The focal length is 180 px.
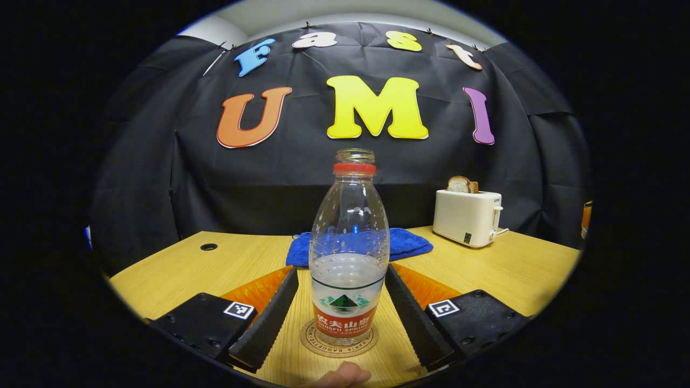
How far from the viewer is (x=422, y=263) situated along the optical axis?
0.301m

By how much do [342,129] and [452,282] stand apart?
51.4cm

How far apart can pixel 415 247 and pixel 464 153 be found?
426 mm

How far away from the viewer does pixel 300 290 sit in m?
0.221

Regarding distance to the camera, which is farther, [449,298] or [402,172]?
[402,172]

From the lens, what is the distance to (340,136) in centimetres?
48.0

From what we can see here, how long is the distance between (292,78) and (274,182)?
45.6cm

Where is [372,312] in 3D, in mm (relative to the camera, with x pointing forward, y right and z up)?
(111, 24, -112)

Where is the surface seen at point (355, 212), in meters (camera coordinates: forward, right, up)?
(0.108, 0.007, -0.012)

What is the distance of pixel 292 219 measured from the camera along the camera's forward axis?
0.494 m

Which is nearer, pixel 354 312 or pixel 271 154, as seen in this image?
pixel 354 312

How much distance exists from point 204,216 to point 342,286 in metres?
0.652

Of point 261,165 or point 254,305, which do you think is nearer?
point 254,305

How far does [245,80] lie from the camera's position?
18.38 inches

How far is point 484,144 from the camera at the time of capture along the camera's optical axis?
45.9 cm

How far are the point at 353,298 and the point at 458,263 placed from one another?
0.977ft

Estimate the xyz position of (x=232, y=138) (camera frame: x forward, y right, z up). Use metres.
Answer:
(0.459, -0.382, 0.223)

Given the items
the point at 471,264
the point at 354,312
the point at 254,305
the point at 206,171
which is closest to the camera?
the point at 254,305

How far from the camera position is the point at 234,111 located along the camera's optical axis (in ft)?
1.514

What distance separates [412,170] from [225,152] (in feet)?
2.031

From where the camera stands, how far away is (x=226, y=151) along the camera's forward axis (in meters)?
0.458

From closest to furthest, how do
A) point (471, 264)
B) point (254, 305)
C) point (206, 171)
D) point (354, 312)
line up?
point (254, 305)
point (354, 312)
point (471, 264)
point (206, 171)

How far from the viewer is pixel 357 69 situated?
1.528 ft
